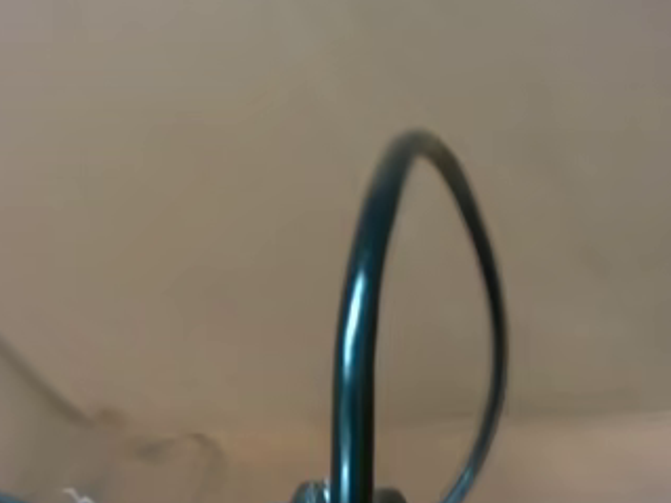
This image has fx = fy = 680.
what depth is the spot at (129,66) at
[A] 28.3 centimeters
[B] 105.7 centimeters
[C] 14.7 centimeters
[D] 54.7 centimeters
D
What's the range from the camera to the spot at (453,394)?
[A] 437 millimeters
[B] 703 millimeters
B
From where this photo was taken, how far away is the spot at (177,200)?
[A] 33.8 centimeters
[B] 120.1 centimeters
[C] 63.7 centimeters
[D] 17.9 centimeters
C
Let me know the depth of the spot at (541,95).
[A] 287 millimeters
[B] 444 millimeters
B
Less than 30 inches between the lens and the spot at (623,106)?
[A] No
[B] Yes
B
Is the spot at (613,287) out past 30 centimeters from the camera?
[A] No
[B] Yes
B
